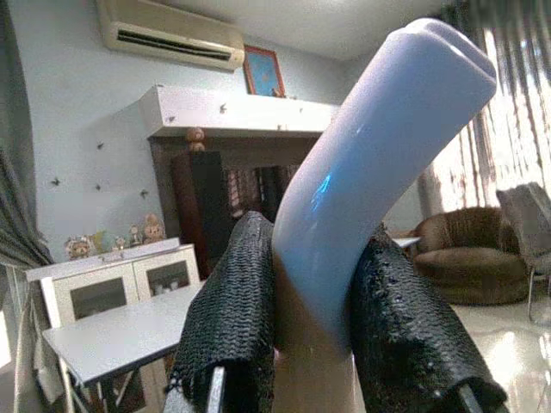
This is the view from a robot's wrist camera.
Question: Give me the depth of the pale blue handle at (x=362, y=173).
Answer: 2.8in.

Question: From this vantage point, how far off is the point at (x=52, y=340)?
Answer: 43.8in.

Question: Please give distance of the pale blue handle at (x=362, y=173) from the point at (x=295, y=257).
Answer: 0.9in.

